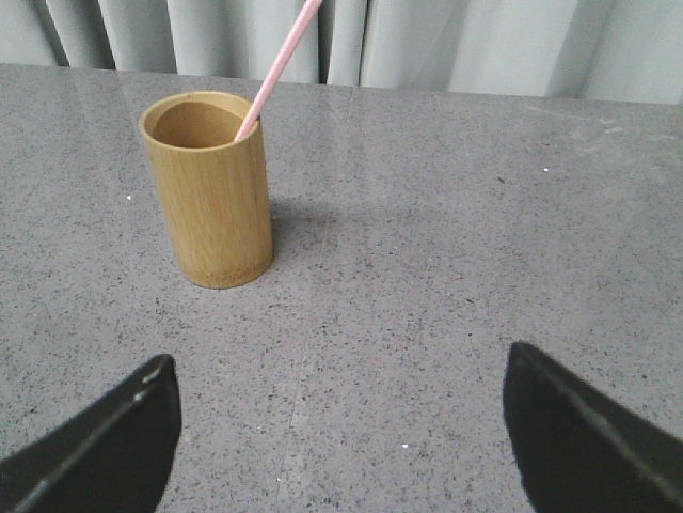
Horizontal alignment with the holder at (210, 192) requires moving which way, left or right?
I'd say left.
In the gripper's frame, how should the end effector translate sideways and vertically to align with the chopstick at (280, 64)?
It's 1.6 inches to the left and 2.4 inches up.
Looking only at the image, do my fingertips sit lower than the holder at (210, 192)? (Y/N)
Y.
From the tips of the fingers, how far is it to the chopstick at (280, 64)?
About 10.3 inches from the chopstick at (280, 64).
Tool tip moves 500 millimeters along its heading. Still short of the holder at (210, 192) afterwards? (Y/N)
N
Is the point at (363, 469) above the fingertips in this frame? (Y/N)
N.
